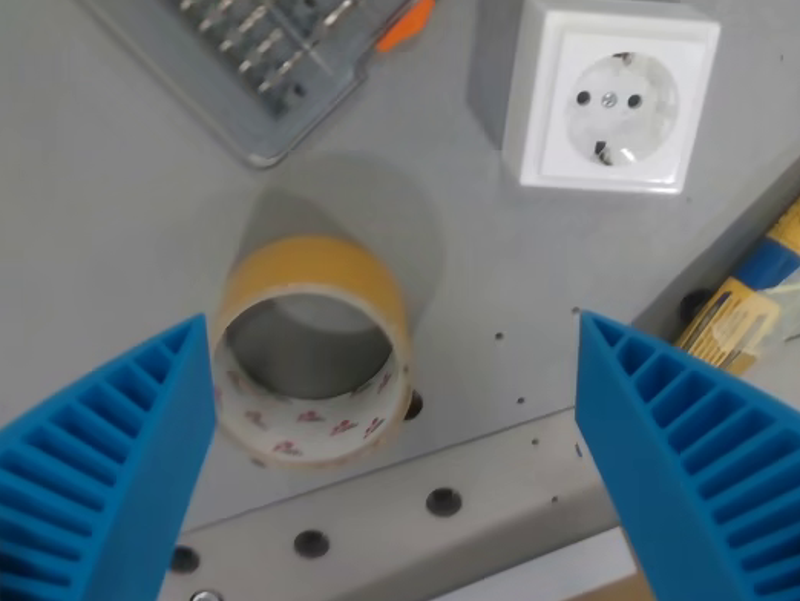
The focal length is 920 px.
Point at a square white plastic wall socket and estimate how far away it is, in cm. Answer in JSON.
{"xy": [612, 72], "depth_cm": 33.7}
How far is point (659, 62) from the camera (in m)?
0.323
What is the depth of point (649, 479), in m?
0.123
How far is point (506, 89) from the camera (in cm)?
37.3
